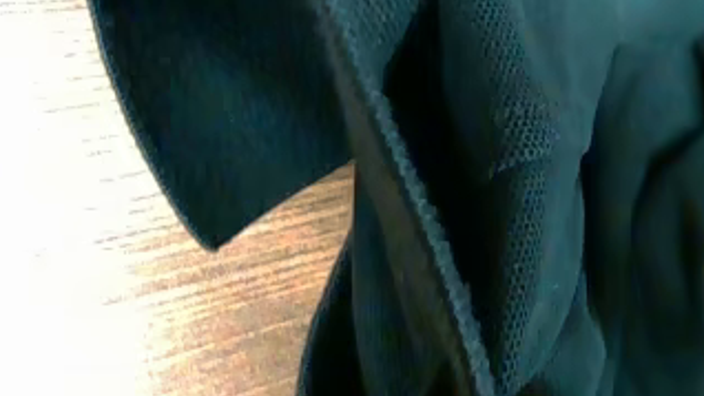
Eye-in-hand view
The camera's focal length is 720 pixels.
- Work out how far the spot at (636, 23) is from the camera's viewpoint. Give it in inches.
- ~8.5 inches
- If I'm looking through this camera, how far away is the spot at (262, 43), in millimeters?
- ~139 millimeters
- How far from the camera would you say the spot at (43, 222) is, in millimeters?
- ~175 millimeters
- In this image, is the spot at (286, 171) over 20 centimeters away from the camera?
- no
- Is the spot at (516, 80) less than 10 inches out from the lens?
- yes
